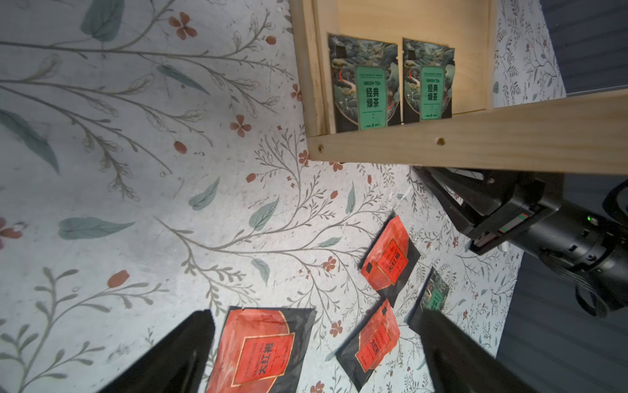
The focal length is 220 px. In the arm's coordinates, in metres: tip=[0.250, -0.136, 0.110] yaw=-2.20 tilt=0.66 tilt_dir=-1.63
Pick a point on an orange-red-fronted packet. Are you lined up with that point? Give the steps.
Orange-red-fronted packet: pixel (393, 255)
Spot straight below the gripper: (247, 249)
Gap right in the image ≈ 0.174 m
Gap up in the image ≈ -0.040 m
Image right, in the arm's axes = (cos(yaw), sin(yaw)) = (cos(-2.20), sin(-2.20)) = (-0.589, -0.808)
Image up, in the arm's axes = (-sin(yaw), cos(yaw)) = (0.808, -0.589)
Move = gap right · image right + gap up · image up = 0.174 · (-0.589, -0.808) + (-0.040) · (0.808, -0.589) = (-0.135, -0.117) m
Target = tip + move = (0.250, -0.136) + (-0.135, -0.117) = (0.115, -0.253) m
Length of the move = √((-0.135)² + (-0.117)²) = 0.179 m
Lined up (within 0.02 m)? 0.179 ≥ 0.02, so no
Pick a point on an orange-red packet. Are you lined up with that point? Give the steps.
Orange-red packet: pixel (265, 339)
Spot straight below the gripper: (247, 249)
Gap right in the image ≈ 0.012 m
Gap up in the image ≈ -0.078 m
Image right, in the arm's axes = (cos(yaw), sin(yaw)) = (cos(-2.20), sin(-2.20)) = (-0.589, -0.808)
Image up, in the arm's axes = (-sin(yaw), cos(yaw)) = (0.808, -0.589)
Move = gap right · image right + gap up · image up = 0.012 · (-0.589, -0.808) + (-0.078) · (0.808, -0.589) = (-0.070, 0.036) m
Target = tip + move = (0.250, -0.136) + (-0.070, 0.036) = (0.180, -0.100) m
Length of the move = √((-0.070)² + 0.036²) = 0.079 m
Lined up (within 0.02 m)? 0.079 ≥ 0.02, so no
